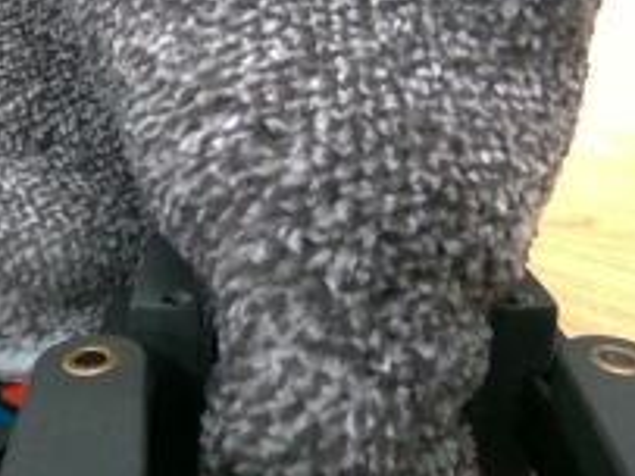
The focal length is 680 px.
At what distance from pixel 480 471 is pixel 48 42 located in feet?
0.26

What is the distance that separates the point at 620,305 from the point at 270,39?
0.818 ft

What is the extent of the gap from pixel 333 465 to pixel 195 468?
0.056 feet

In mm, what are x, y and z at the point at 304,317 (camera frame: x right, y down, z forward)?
(-1, 8, 69)

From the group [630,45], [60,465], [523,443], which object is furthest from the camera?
[630,45]

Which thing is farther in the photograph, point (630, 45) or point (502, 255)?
point (630, 45)

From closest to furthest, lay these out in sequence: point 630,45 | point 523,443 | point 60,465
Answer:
point 60,465 → point 523,443 → point 630,45

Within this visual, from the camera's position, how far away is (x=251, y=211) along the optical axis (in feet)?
0.23

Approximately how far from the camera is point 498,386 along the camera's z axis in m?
0.08

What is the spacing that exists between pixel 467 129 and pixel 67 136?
0.184 feet

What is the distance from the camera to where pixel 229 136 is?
0.07 m

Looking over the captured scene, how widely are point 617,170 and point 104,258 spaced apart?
316 mm

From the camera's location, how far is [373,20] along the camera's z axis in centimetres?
7.3

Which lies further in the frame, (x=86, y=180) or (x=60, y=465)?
(x=86, y=180)

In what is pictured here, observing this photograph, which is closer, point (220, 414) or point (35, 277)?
point (220, 414)

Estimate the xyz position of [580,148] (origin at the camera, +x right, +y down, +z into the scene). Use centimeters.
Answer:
(13.8, -4.8, 37.1)

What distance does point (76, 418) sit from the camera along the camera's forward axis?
61mm

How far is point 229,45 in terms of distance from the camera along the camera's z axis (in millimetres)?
73

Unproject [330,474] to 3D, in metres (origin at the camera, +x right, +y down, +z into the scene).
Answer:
(0.001, 0.023, 0.067)

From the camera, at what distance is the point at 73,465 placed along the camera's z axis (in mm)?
56

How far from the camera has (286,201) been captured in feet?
0.23

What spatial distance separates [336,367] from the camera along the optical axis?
0.223ft

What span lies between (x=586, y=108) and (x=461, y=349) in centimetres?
36.8
